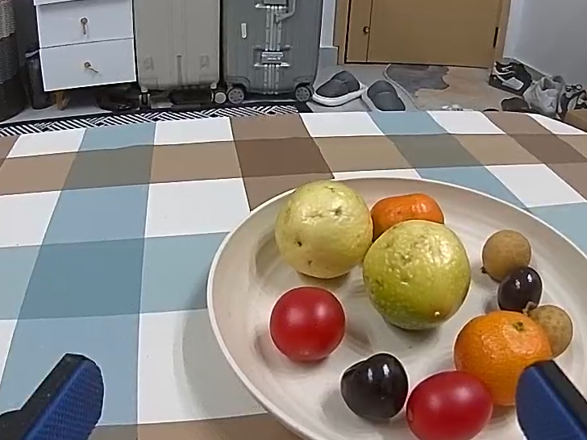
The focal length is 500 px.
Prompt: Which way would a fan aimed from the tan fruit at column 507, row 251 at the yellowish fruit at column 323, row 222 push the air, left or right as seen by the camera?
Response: left

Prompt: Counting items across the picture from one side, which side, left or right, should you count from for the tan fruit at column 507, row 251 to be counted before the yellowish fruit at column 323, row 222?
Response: right

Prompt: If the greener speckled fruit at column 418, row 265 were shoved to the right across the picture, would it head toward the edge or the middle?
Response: the edge

